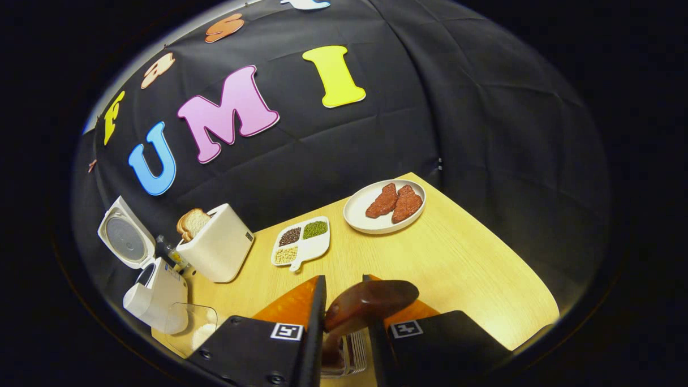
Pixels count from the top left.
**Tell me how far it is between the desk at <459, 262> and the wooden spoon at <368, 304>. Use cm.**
24.1

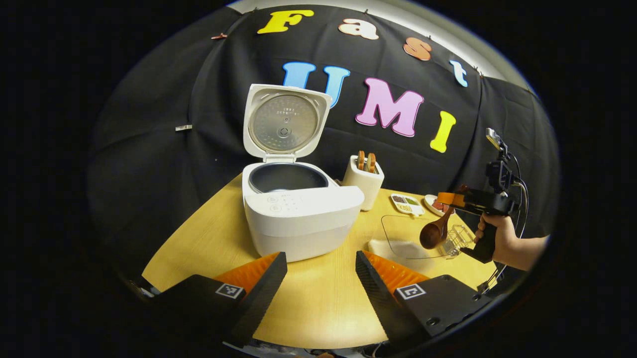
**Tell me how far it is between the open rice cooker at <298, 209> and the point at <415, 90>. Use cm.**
94.2

